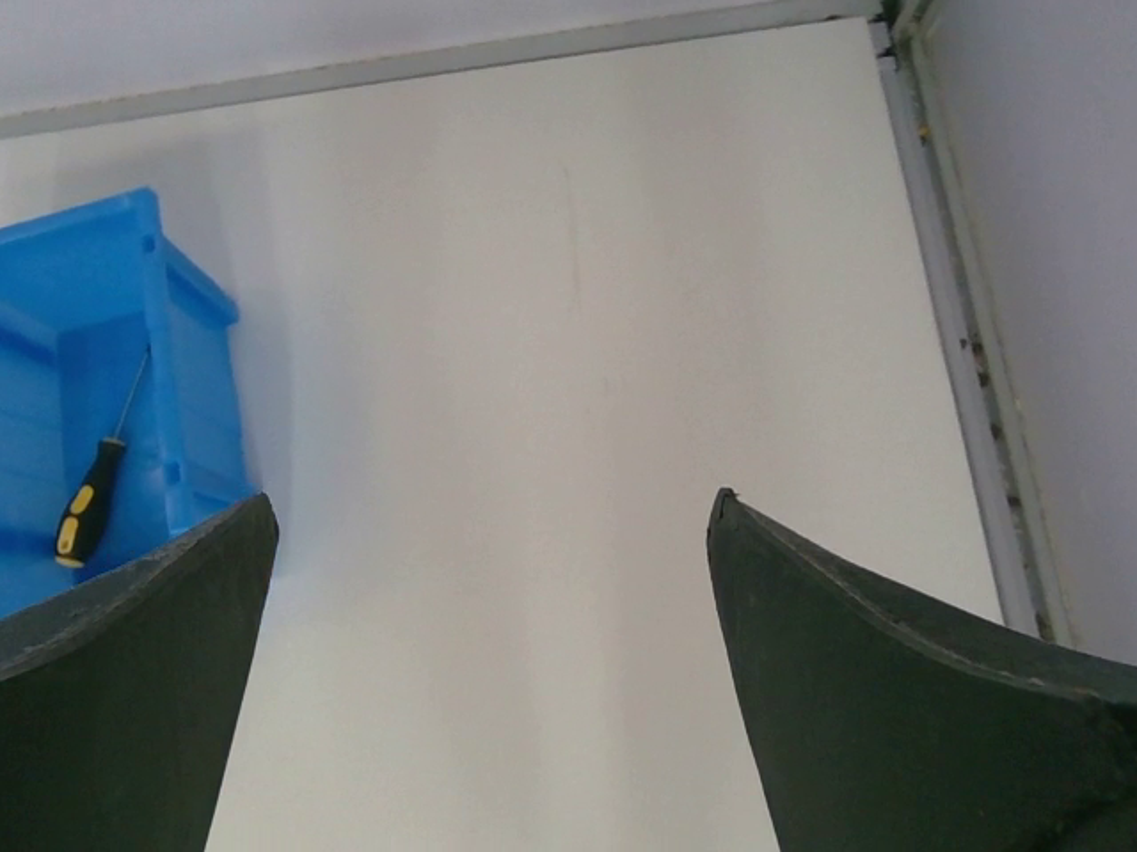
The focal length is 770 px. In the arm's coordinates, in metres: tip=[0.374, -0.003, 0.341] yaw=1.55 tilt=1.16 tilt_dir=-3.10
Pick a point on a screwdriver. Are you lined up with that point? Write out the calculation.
Screwdriver: pixel (89, 503)
Where the gripper would land, going straight down: (562, 597)
Gap right in the image ≈ -0.301 m
Gap up in the image ≈ 0.059 m
Image right, in the arm's axes = (cos(yaw), sin(yaw)) = (cos(1.55), sin(1.55)) = (0.021, 1.000)
Image up, in the arm's axes = (-sin(yaw), cos(yaw)) = (-1.000, 0.021)
Move = gap right × image right + gap up × image up = -0.301 × (0.021, 1.000) + 0.059 × (-1.000, 0.021) = (-0.065, -0.300) m
Target = tip + move = (0.374, -0.003) + (-0.065, -0.300) = (0.309, -0.303) m
Length of the move = √((-0.065)² + (-0.300)²) = 0.307 m
Lined up (within 0.02 m)? 0.307 ≥ 0.02, so no
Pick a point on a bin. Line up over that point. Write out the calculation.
Bin: pixel (199, 382)
Where the gripper would land, going straight down: (562, 597)
Gap right in the image ≈ -0.217 m
Gap up in the image ≈ 0.126 m
Image right, in the arm's axes = (cos(yaw), sin(yaw)) = (cos(1.55), sin(1.55)) = (0.021, 1.000)
Image up, in the arm's axes = (-sin(yaw), cos(yaw)) = (-1.000, 0.021)
Move = gap right × image right + gap up × image up = -0.217 × (0.021, 1.000) + 0.126 × (-1.000, 0.021) = (-0.131, -0.214) m
Target = tip + move = (0.374, -0.003) + (-0.131, -0.214) = (0.243, -0.217) m
Length of the move = √((-0.131)² + (-0.214)²) = 0.251 m
Lined up before the move (within 0.02 m)? 0.251 ≥ 0.02, so no
